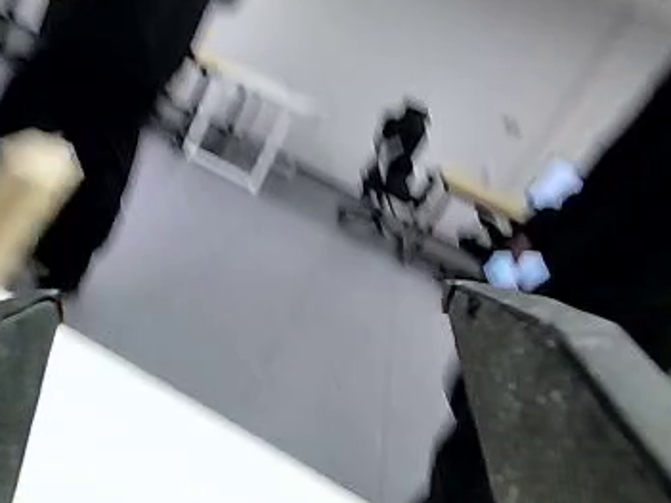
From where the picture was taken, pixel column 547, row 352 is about 7.3 cm away.
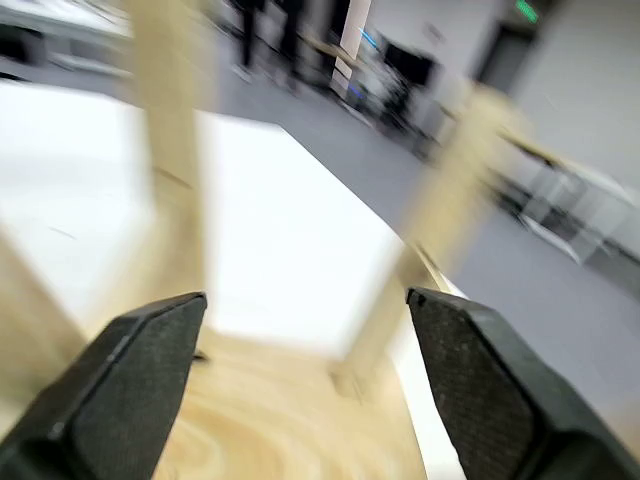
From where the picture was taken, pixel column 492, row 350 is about 6.0 cm away.
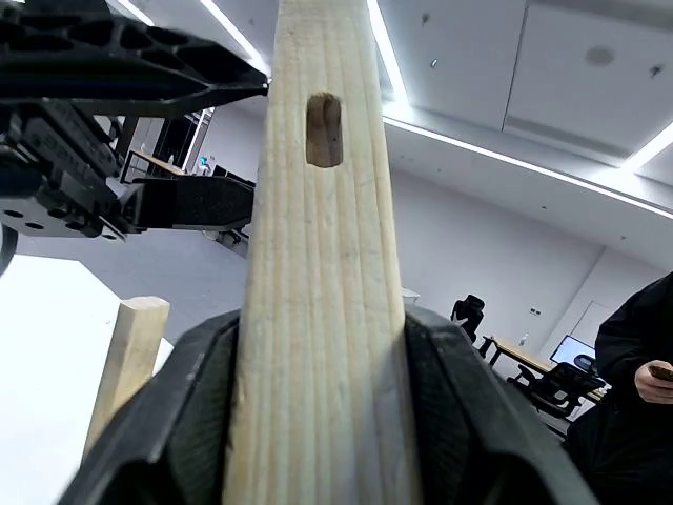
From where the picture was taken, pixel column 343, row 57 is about 10.9 cm away.
